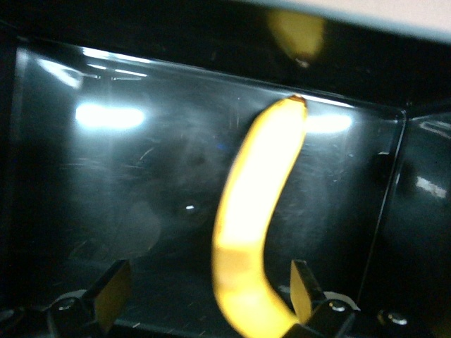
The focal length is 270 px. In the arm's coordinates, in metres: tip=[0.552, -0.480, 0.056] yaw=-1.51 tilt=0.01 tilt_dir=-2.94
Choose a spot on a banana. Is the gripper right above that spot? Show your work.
Banana: pixel (252, 308)
Going straight down, the gripper lands at: (212, 261)
Gap right in the image ≈ 0.027 m
Gap up in the image ≈ -0.033 m
Image right, in the arm's axes = (cos(yaw), sin(yaw)) = (cos(-1.51), sin(-1.51)) = (0.061, -0.998)
Image up, in the arm's axes = (-sin(yaw), cos(yaw)) = (0.998, 0.061)
Move = gap right × image right + gap up × image up = 0.027 × (0.061, -0.998) + (-0.033) × (0.998, 0.061) = (-0.031, -0.029) m
Target = tip + move = (0.552, -0.480) + (-0.031, -0.029) = (0.521, -0.509) m
Distance to move = √((-0.031)² + (-0.029)²) = 0.042 m
Lined up (within 0.02 m)? 0.042 ≥ 0.02, so no
